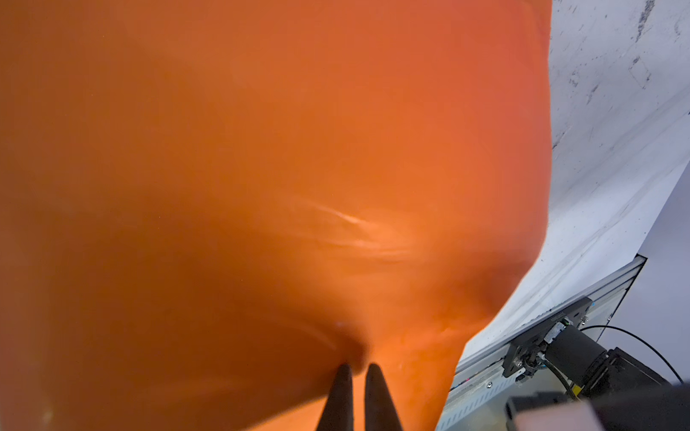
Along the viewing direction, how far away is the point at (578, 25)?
18.3 centimetres
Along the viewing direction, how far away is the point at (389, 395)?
7.7 centimetres
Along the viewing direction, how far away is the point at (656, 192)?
40.6 centimetres
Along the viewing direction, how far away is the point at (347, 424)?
7.1 centimetres
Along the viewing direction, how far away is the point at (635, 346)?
58.5 centimetres
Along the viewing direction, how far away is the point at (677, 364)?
52.8 centimetres
